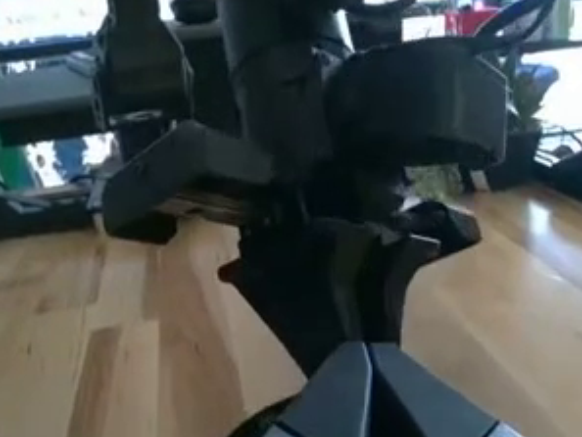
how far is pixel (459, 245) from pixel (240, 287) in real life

Somewhere around 0.11m.

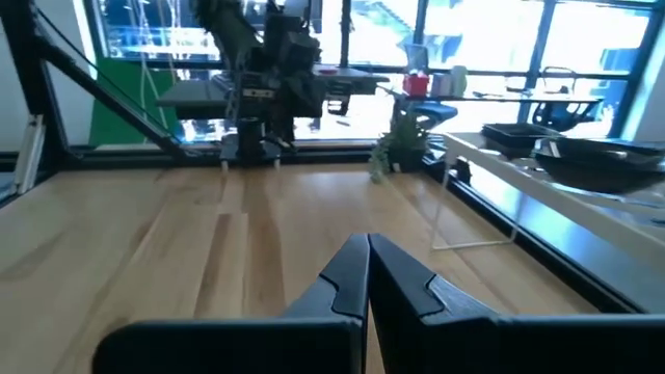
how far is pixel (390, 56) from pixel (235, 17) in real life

Somewhere around 2.99m.

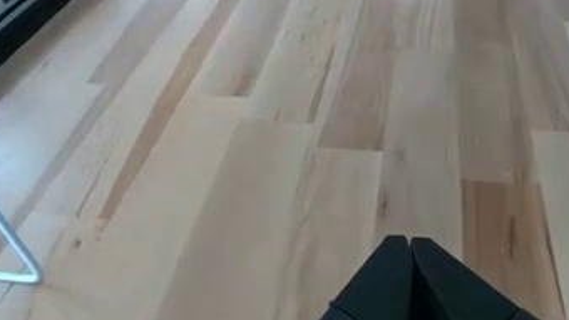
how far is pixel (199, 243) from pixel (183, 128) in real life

Somewhere around 0.10m.

